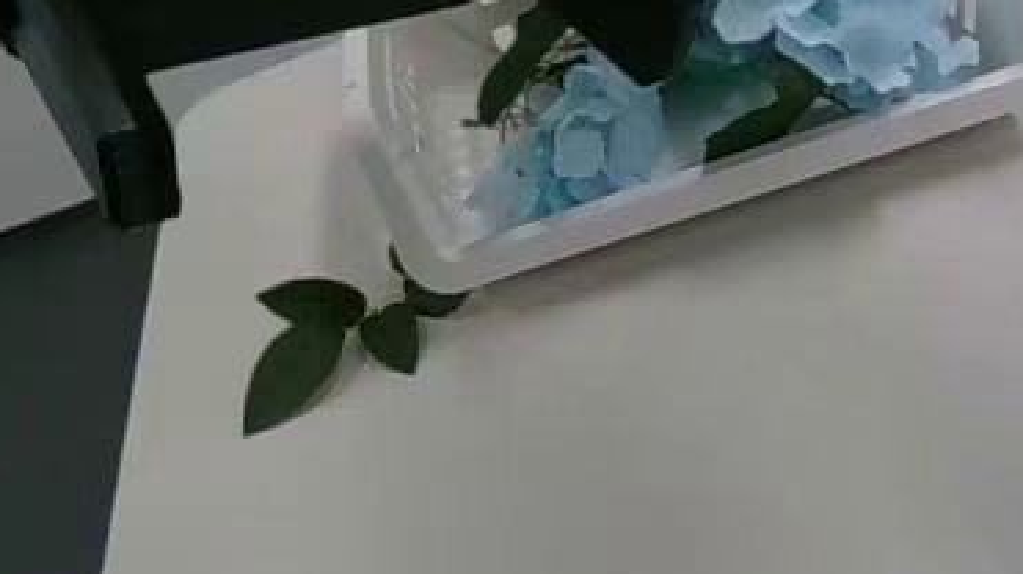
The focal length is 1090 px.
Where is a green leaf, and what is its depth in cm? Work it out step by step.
Location: (293, 371)
Endpoints: (244, 420), (332, 332)
Size in pixels = √((332 - 244)² + (420 - 332)²) = 124 px
True size ≈ 6.5 cm
Depth = focal length · true size / size in pixels = 1090 · 6.5 / 124 = 57.1 cm
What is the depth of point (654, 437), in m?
0.485
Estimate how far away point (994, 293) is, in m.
0.493
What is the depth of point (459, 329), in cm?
58.1
